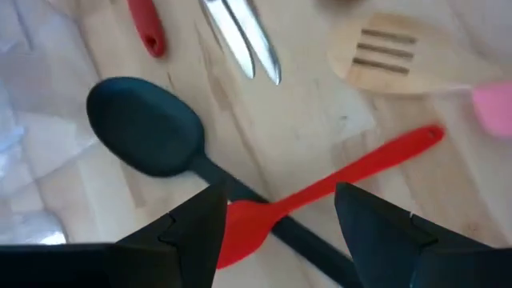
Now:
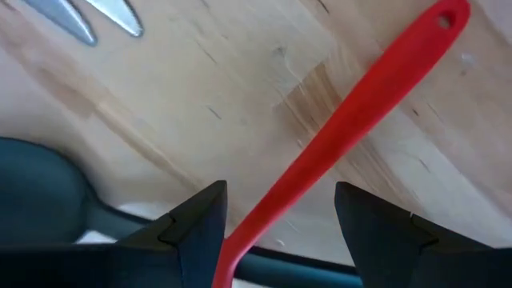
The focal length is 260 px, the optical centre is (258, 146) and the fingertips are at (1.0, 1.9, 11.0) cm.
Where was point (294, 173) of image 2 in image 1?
[326, 182]
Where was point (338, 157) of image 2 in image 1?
[357, 179]
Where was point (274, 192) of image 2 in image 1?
[310, 189]
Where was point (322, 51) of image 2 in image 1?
[366, 126]
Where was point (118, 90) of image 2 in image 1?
[250, 104]
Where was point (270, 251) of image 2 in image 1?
[298, 225]
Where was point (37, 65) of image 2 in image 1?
[215, 76]
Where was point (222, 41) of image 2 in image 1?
[317, 103]
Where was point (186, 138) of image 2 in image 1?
[273, 143]
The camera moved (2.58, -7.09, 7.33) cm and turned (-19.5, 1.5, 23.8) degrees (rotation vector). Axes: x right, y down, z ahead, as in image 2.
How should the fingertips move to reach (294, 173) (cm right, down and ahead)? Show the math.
Match in image 1: (326, 182)
Lens distortion: small
Without the rotation = (326, 182) rotated by (19.5, -1.5, -23.8) degrees = (311, 65)
Parallax in y = 65 - 173 = -108 px
Pixels from centre = 65 - 146 = -81 px
Depth = (focal length * move down - pixels from centre * move ahead) / parallax = (260 * (-7.09) - (-81) * 7.33) / (-108) = (-1843.4 - (-593.73)) / (-108) = -1249.67 / (-108) = 11.6 cm
Right of the camera = (x - centre x) * depth / focal length = (294 - 258) * 11.6 / 260 = 1.6 cm
Down from the camera = (y - centre y) * depth / focal length = (173 - 146) * 11.6 / 260 = 1.2 cm
Offset = (right, down, depth) - fingertips = (1.6, 1.2, 11.6) - (1.0, 1.9, 11.0) = (0.6, -0.7, 0.6) cm
Would closing now pinch that exact spot? maybe
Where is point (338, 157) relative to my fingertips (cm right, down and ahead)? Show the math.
Match in image 1: (357, 179)
Lens distortion: small
Without the rotation = (357, 179) rotated by (19.5, -1.5, -23.8) degrees = (340, 49)
Parallax in y = 49 - 157 = -108 px
Pixels from centre = 49 - 146 = -97 px
Depth = (focal length * move down - pixels from centre * move ahead) / parallax = (260 * (-7.09) - (-97) * 7.33) / (-108) = (-1843.4 - (-711.01)) / (-108) = -1132.39 / (-108) = 10.5 cm
Right of the camera = (x - centre x) * depth / focal length = (338 - 258) * 10.5 / 260 = 3.2 cm
Down from the camera = (y - centre y) * depth / focal length = (157 - 146) * 10.5 / 260 = 0.4 cm
Offset = (right, down, depth) - fingertips = (3.2, 0.4, 10.5) - (1.0, 1.9, 11.0) = (2.2, -1.5, -0.5) cm
Would closing now pinch that exact spot? maybe
